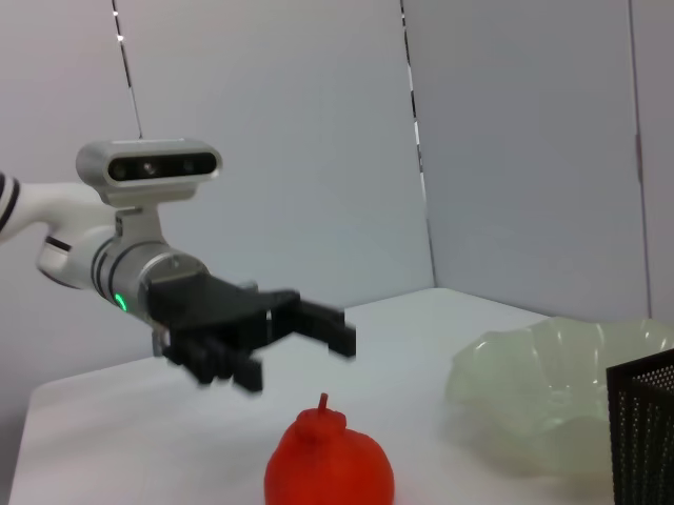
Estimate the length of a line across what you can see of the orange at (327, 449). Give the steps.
True span ≈ 6.8 cm
Endpoints: (276, 449), (381, 449)
Apparent span = 381 − 276 = 105 px
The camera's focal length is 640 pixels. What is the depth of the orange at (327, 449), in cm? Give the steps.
Distance = focal length × true span / apparent span = 640 × 6.8 / 105 = 41.4 cm
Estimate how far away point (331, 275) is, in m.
0.960
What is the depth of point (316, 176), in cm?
93.2
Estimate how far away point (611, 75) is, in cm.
64.6
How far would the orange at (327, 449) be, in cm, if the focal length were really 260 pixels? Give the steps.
Distance = focal length × true span / apparent span = 260 × 6.8 / 105 = 16.8 cm
